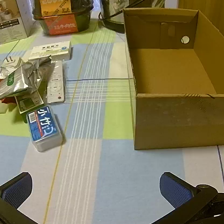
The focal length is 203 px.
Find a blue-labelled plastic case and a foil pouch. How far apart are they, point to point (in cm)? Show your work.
Blue-labelled plastic case: at (45, 129), depth: about 36.7 cm
Foil pouch: at (16, 80), depth: about 38.1 cm
Offset across the image: about 11.8 cm
Depth offset = 38.1 - 36.7 = 1.4 cm
Distance = sqrt(offset across the image^2 + depth offset^2) = sqrt(11.8^2 + 1.4^2) = 11.9 cm
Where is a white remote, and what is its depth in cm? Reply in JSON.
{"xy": [56, 81], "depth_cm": 47.5}
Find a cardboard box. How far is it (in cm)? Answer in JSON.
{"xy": [189, 111], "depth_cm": 26.5}
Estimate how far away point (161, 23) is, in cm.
46.5
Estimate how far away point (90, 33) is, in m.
0.631
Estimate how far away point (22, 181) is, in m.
0.110
